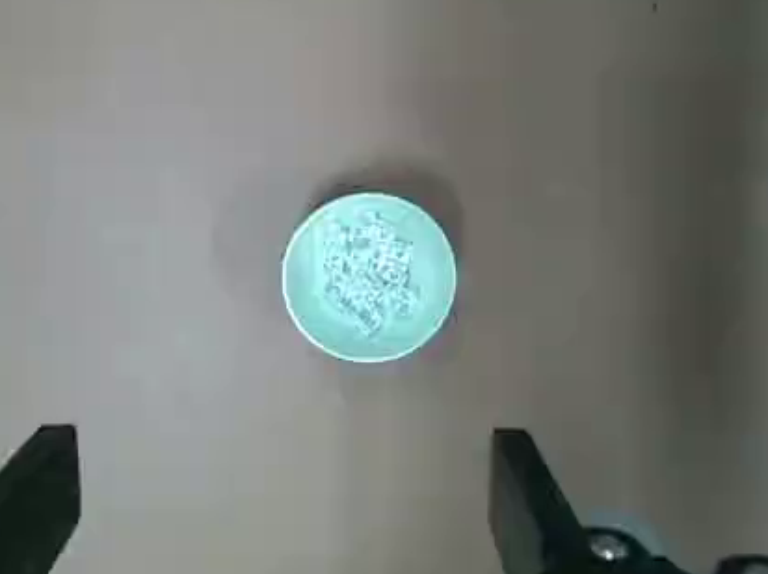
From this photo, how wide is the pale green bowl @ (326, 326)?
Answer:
13.6 centimetres
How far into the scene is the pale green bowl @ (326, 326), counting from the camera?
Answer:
58.7 centimetres
